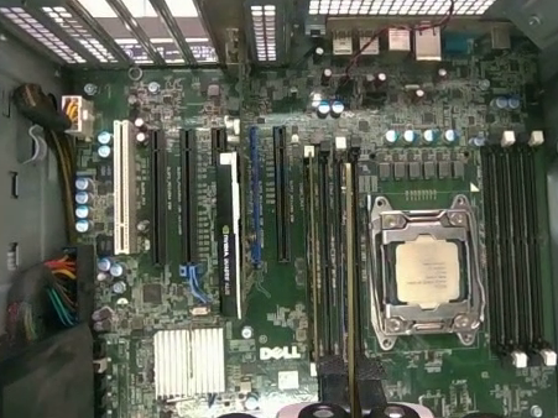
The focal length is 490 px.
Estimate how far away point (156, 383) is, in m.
0.308
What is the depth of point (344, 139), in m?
0.318
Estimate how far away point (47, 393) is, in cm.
23.8
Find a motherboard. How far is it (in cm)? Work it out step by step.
Position in the image: (322, 217)
Opposite edges: (98, 265), (547, 233)
Apparent size = sqrt((547 - 98)^2 + (265 - 233)^2) = 450 px
True size ≈ 30.3 cm
Depth = focal length * true size / apparent size = 490 * 30.3 / 450 = 33.0 cm
